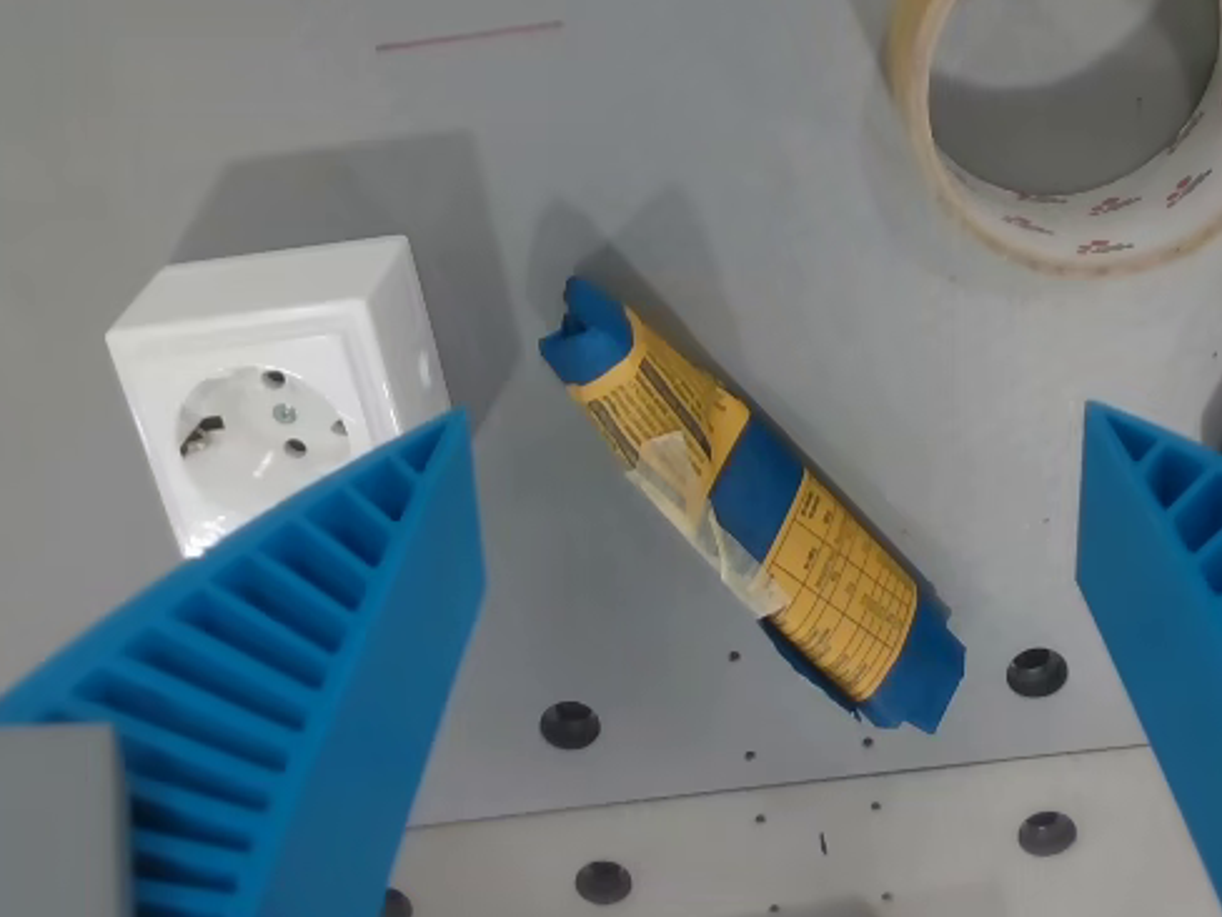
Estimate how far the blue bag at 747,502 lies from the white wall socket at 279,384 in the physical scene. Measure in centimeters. 11.9 cm
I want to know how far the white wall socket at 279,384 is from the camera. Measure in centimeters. 36.8 cm
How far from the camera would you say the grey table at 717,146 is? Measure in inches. 14.8 in
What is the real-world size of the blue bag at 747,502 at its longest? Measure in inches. 5.9 in
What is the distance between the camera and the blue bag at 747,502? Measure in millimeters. 394 mm
